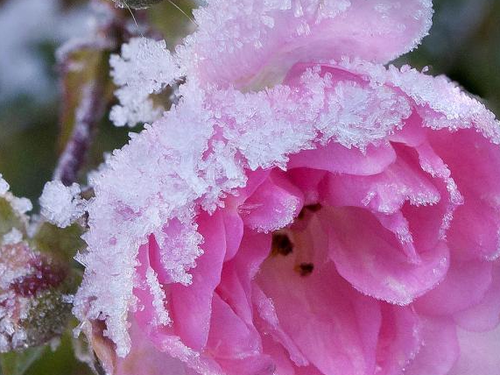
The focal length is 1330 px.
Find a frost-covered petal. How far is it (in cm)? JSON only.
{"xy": [296, 13], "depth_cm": 11.7}
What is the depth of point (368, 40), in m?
0.119
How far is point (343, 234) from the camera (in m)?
0.135
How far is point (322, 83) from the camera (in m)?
0.116
